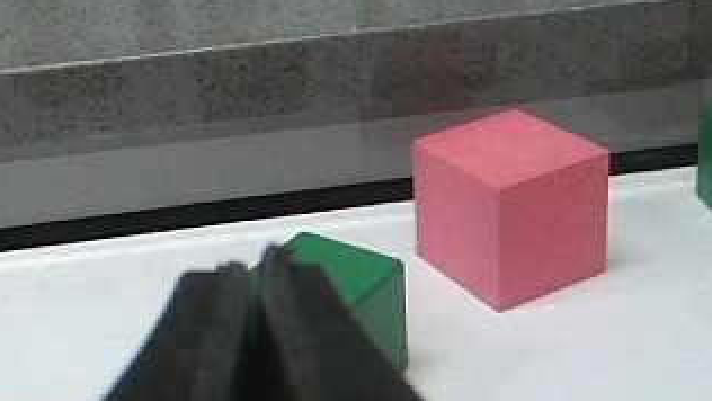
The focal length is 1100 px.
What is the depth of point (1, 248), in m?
0.571
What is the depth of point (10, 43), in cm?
56.4
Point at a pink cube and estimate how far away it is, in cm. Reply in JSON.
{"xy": [510, 188], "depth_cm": 45.3}
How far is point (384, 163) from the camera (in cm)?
57.0
